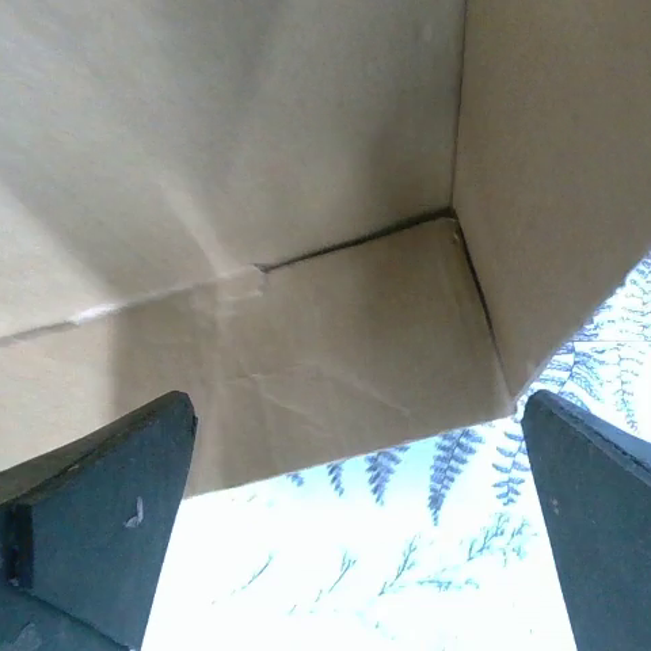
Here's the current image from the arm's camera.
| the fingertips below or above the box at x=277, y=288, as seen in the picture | below |
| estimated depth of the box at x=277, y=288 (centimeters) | 17.7 |
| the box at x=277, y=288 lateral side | left |
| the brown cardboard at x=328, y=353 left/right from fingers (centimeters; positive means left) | 0.9 |
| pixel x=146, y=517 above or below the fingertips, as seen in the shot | below |
